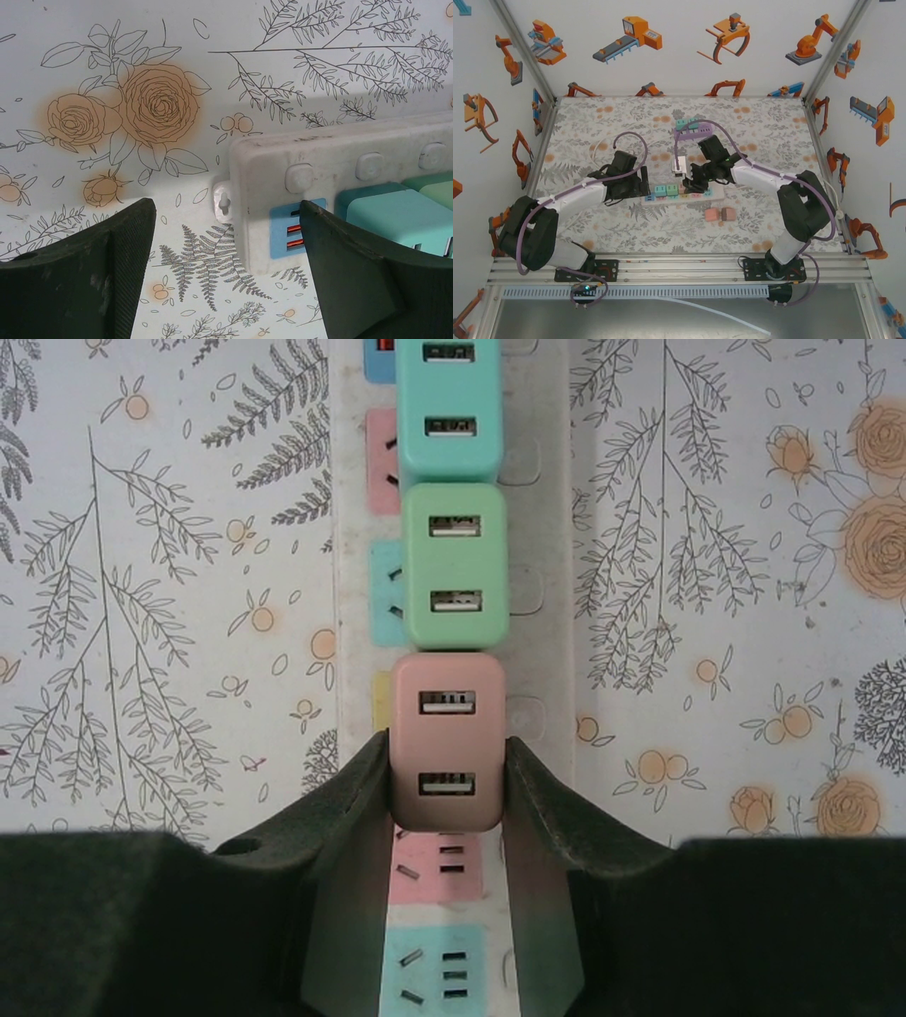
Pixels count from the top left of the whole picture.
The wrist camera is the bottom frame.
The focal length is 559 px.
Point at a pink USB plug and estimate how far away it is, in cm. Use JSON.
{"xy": [448, 708], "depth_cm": 13.0}
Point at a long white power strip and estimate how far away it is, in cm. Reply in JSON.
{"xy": [543, 552], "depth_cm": 18.0}
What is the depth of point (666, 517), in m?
0.213
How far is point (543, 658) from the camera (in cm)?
18.1
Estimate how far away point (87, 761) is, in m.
0.203
